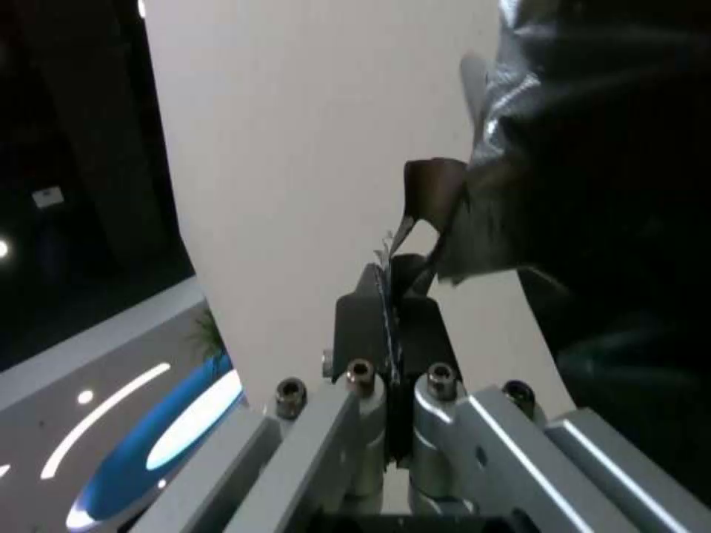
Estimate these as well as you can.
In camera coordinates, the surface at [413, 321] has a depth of 12 cm.
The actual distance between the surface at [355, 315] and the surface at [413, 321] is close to 2 cm.
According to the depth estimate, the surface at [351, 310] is 13 cm from the camera.
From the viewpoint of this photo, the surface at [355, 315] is 12 cm away.
